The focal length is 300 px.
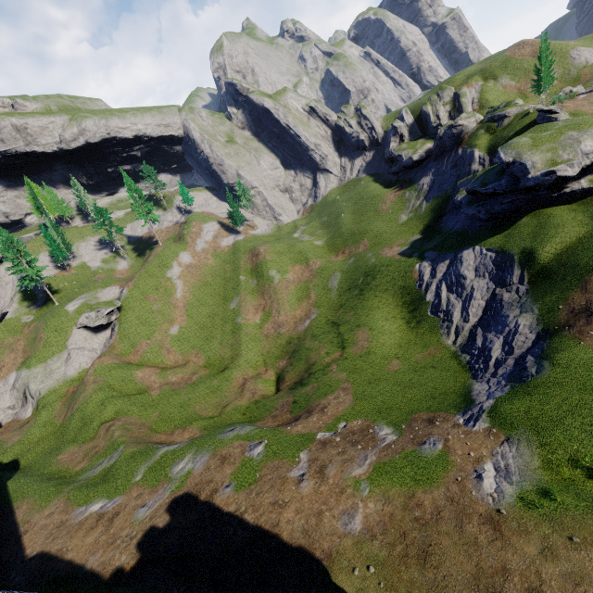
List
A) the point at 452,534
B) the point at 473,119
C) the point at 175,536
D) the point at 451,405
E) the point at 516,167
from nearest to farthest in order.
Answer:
the point at 452,534 < the point at 175,536 < the point at 451,405 < the point at 516,167 < the point at 473,119

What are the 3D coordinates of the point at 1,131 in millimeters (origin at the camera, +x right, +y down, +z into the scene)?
(-64135, -35944, 64438)

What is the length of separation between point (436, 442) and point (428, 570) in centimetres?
753

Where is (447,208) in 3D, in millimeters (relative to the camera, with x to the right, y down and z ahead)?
(23883, -13889, 47031)

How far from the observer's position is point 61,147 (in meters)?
68.1

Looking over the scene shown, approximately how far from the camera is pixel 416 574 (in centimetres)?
1380

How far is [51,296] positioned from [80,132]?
40.2m

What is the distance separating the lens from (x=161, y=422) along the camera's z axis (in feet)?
118

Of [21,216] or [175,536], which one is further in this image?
[21,216]

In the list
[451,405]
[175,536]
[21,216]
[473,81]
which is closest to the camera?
[175,536]

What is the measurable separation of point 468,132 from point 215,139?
5877cm

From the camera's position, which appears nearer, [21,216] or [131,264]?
[131,264]

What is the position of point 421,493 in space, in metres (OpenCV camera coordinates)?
(7.14, 11.28, 16.98)

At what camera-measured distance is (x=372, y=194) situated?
63594mm

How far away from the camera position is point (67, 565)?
2038cm

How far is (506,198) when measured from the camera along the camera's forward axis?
1309 inches

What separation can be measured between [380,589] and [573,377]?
16.9 m

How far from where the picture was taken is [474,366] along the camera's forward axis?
27016mm

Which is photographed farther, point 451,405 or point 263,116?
point 263,116

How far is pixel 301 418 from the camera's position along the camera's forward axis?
29.2m

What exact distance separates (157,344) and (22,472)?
871 inches

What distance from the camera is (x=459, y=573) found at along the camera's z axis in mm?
13203

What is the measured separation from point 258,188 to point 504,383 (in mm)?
66703
